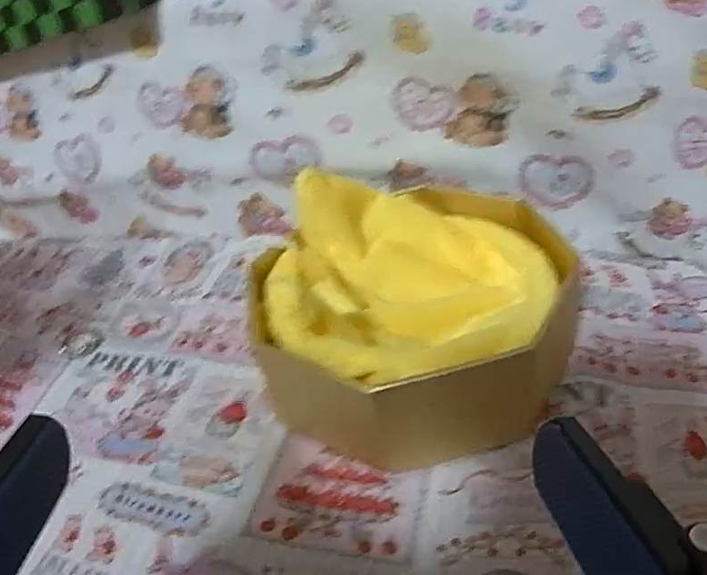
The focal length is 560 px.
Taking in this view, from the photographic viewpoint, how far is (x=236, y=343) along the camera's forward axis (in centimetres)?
23.7

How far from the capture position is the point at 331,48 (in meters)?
0.228

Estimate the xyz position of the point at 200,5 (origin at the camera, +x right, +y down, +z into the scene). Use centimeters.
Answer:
(-6.9, -13.0, 22.3)

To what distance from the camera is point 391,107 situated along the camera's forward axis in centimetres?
24.0

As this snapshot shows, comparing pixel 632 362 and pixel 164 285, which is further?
pixel 164 285

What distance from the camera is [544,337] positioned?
0.156m

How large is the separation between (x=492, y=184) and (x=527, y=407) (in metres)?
0.122

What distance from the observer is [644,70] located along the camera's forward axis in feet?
0.629

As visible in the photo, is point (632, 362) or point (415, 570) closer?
point (415, 570)

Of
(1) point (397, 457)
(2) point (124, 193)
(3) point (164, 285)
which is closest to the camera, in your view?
(1) point (397, 457)

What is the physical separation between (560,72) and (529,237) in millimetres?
69

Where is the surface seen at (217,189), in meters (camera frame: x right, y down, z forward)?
(-0.073, -0.053, 0.288)

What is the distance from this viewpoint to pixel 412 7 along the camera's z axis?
203 mm

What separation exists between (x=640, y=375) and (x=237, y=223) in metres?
0.220

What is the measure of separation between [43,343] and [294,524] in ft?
0.567

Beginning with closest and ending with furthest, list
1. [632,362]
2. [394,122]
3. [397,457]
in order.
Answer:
[397,457] → [632,362] → [394,122]

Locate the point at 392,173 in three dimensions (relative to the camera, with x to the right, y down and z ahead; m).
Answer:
(0.019, -0.054, 0.259)

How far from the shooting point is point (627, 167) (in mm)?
221

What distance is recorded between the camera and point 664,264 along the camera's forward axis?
24.7 cm

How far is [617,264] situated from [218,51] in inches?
8.49

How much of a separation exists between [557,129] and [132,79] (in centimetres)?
20.7

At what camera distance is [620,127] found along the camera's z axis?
8.24 inches

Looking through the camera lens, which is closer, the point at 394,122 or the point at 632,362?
the point at 632,362
